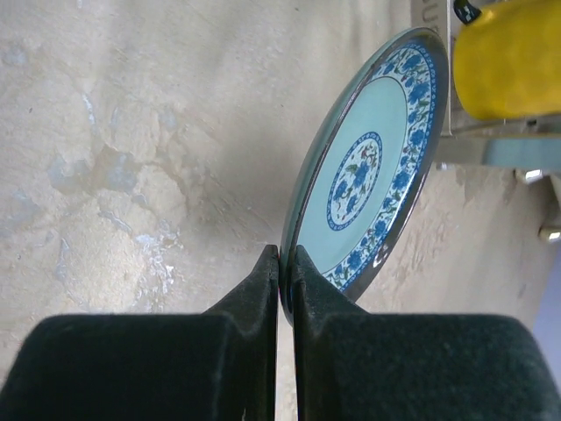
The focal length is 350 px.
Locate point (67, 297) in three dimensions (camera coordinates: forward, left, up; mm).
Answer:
(206, 132, -50)

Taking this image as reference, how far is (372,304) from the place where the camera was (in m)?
0.338

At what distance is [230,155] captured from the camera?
0.794 feet

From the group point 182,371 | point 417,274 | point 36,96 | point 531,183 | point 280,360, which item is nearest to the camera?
point 182,371

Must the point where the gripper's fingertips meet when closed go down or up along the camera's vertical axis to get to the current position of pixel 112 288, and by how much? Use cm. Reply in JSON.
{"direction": "down", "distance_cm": 3.1}

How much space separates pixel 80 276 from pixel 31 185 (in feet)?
0.195

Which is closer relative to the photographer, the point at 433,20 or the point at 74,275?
the point at 74,275

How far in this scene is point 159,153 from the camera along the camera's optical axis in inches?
8.62

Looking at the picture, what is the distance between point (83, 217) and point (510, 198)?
47.1 centimetres

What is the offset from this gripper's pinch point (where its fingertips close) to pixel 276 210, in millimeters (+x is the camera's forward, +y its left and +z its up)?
(118, 6, 20)

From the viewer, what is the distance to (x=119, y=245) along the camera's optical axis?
0.707 ft

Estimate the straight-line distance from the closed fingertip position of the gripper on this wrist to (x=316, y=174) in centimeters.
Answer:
4.4

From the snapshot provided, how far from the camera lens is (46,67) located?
0.183 meters

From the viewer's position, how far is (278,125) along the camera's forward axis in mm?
257

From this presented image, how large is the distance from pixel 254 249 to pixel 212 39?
149 mm

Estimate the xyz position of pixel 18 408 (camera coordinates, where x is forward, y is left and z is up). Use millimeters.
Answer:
(30, 24, -17)

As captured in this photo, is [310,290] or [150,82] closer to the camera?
[310,290]

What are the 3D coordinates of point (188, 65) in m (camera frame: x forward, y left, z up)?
(0.219, 0.062, 0.096)

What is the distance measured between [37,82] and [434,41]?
20.4cm

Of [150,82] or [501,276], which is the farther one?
[501,276]

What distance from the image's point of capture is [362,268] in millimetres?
221

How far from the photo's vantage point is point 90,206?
204mm

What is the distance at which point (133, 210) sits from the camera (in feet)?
0.710

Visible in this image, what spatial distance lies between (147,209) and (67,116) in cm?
6.8

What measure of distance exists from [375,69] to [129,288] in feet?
0.638

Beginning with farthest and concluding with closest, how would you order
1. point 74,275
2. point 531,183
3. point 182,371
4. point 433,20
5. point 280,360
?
point 531,183 > point 280,360 > point 433,20 > point 74,275 > point 182,371

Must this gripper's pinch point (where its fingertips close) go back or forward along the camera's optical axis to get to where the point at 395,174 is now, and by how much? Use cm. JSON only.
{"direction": "forward", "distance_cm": 6.9}
